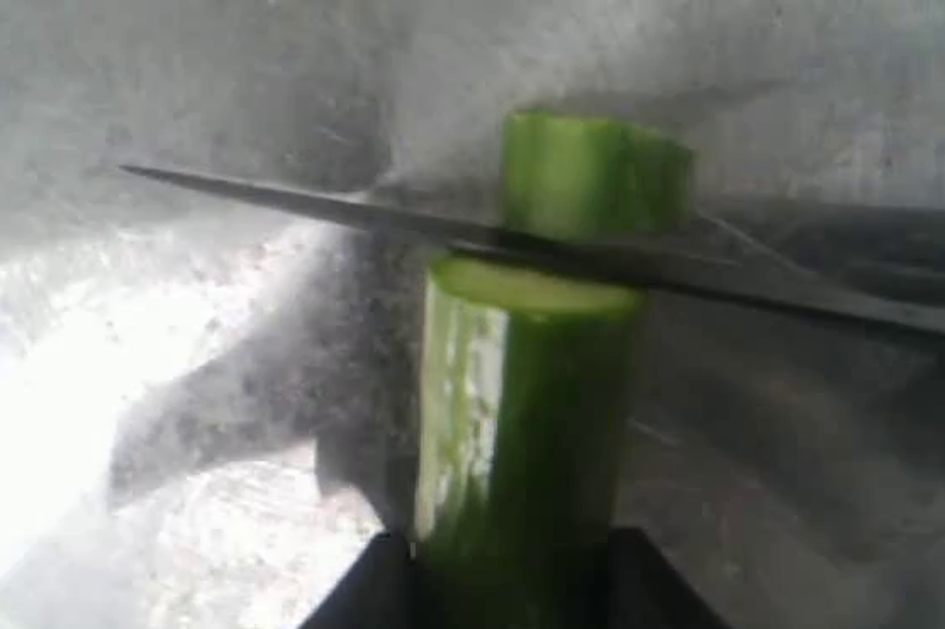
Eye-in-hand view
Say whether the arm needs to shift left or right to align with the steel plate seen at (162, 424).
(A) right (B) left
(B)
Please report the distance between the fingertips and the green vegetable seen at (525, 458).
(A) 5.6 cm (B) 3.5 cm
(B)
Report the distance the steel plate seen at (162, 424) lies ahead of the fingertips along the gripper's heading.
(A) 1.7 cm (B) 5.9 cm (C) 3.1 cm
(A)
From the wrist camera's point of view, how high or low is the steel plate seen at (162, 424) relative to the gripper's aim?
1.9 cm up
